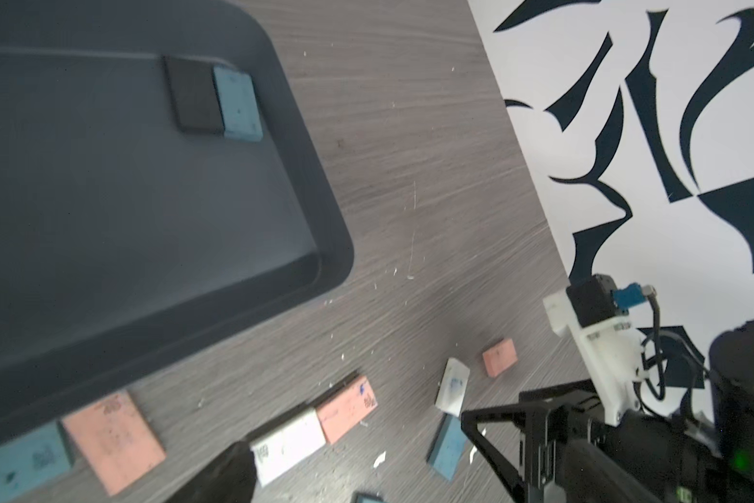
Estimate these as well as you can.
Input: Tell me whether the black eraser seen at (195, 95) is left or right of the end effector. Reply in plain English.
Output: In this image, the black eraser seen at (195, 95) sits on the gripper's left.
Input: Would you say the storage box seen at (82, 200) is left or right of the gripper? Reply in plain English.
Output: The storage box seen at (82, 200) is positioned to the gripper's left.
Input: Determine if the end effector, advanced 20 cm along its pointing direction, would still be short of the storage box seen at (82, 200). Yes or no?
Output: no
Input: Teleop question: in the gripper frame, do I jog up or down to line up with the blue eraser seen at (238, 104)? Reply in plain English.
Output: For pointing at the blue eraser seen at (238, 104), the required vertical shift in the gripper's own frame is up.
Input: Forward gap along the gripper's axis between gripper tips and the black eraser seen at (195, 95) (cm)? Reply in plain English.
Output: The approach depth from the fingertips to the black eraser seen at (195, 95) is about 17.7 cm.
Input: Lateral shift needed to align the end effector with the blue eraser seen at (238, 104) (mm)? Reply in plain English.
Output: Taken left-right from the claw, the blue eraser seen at (238, 104) is located 116 mm left.
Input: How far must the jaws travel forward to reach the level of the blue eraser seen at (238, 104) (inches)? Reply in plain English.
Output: The approach-axis offset between the TCP and the blue eraser seen at (238, 104) is 7.6 in.
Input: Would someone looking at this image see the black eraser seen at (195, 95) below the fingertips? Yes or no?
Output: No.
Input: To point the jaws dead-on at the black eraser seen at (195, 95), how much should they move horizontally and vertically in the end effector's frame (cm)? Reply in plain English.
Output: Aligning the claw with the black eraser seen at (195, 95) in gripper coordinates takes 13.6 cm left and 9.3 cm up.
